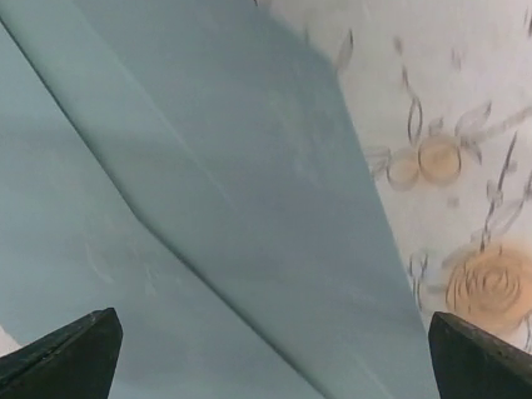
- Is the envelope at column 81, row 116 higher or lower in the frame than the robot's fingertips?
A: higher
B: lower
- A
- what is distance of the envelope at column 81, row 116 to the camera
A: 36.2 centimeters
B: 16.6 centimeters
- B
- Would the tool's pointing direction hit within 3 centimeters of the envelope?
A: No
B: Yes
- A
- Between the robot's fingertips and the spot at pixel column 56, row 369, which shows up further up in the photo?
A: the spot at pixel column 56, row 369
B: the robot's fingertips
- B
